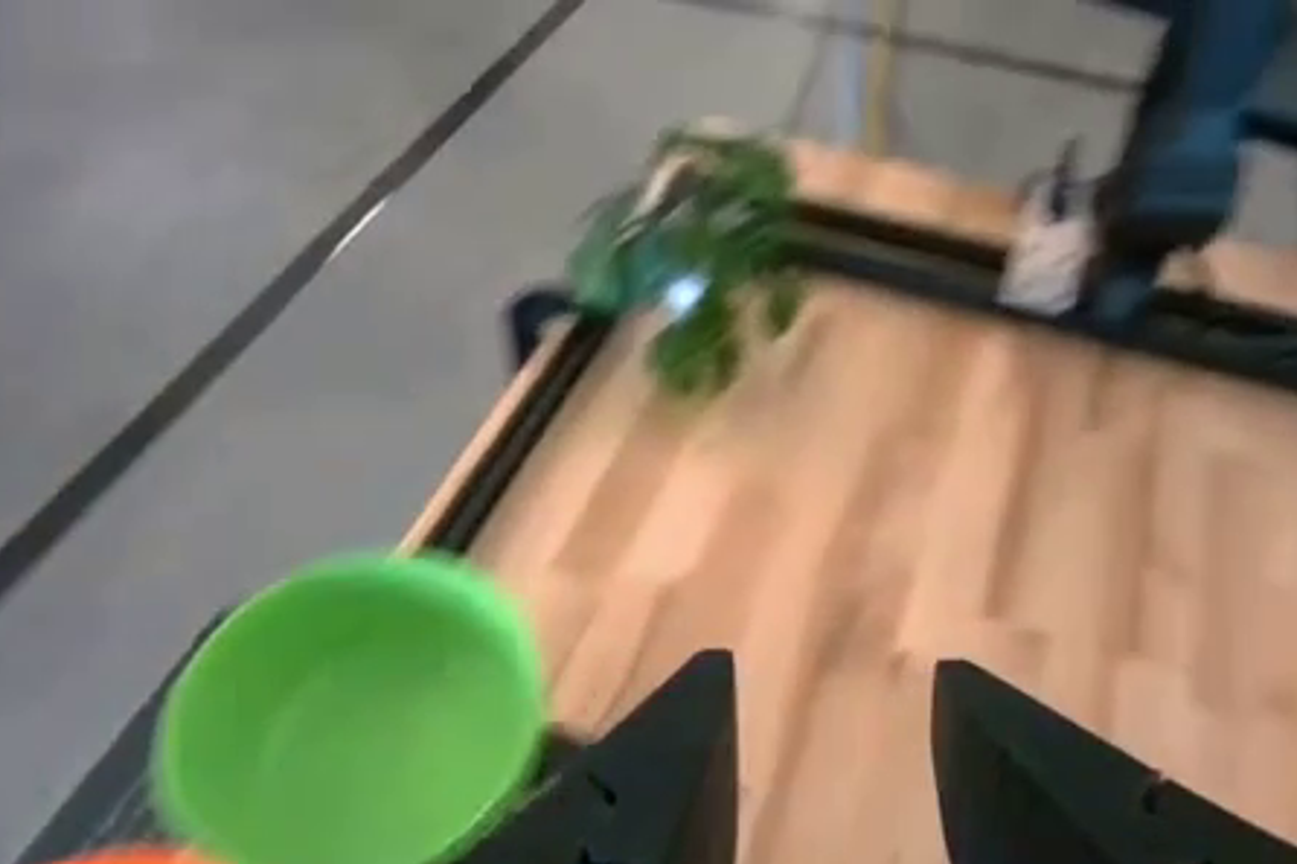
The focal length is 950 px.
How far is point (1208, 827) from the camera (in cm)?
6.7
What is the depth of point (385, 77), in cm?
252.6
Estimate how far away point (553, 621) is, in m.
0.570
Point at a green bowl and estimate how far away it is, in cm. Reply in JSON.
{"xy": [353, 714], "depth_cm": 35.2}
